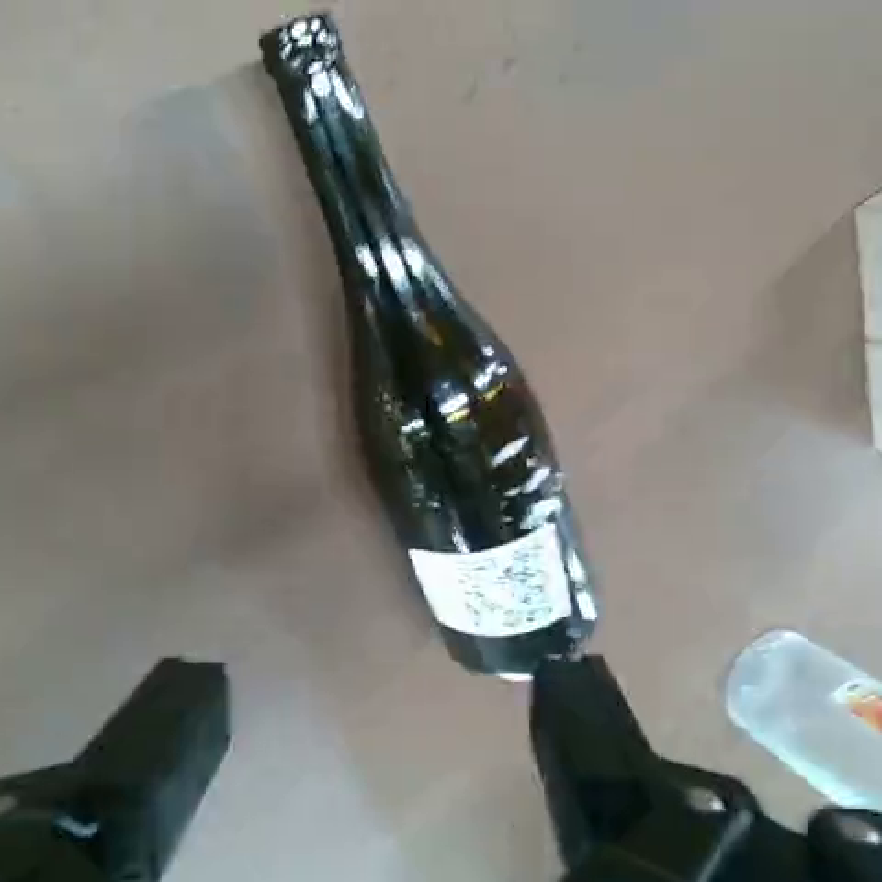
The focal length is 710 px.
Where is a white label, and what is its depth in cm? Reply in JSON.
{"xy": [506, 588], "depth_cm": 31.3}
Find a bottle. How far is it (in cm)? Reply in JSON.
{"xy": [456, 449], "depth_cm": 29.1}
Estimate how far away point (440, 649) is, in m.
0.413
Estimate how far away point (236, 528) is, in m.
0.334
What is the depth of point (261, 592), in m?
0.350
